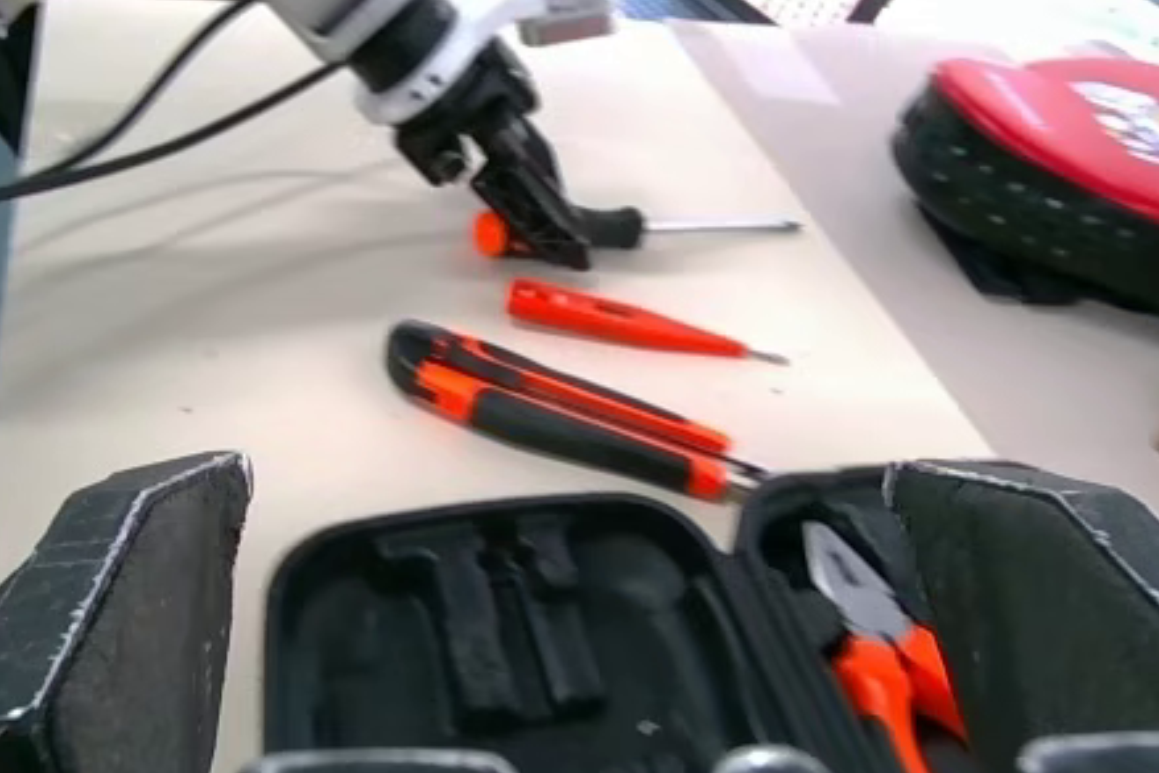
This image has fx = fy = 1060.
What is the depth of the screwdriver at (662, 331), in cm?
46.9
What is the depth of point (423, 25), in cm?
40.7
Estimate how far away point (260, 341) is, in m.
0.416
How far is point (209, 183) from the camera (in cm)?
49.0
